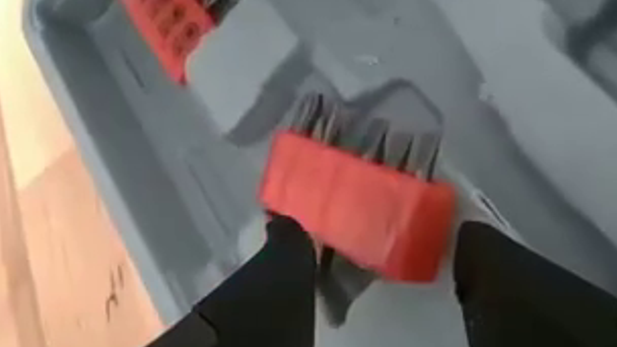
Prompt: Check whether the distance from the camera to the red bit holder at (358, 201) is below 20 cm. Return a boolean.
Response: True

Prompt: Which of these is closer to the viewer: point (593, 299) or point (118, 94)?
Response: Point (593, 299)

Prompt: Quick one: depth of point (500, 169)? No need to be exact.
Response: 12 cm

Prompt: What is the depth value of point (236, 337)? No need to be exact.
Response: 7 cm

Prompt: For this image, determine the depth of point (398, 210). No need to be exact.
Response: 12 cm

Prompt: Looking at this photo, what's the depth of point (281, 1)? No need to be exact.
Response: 16 cm

Prompt: How far is point (139, 37) from me, looking through this camera? No need to be exact.
Response: 19 cm

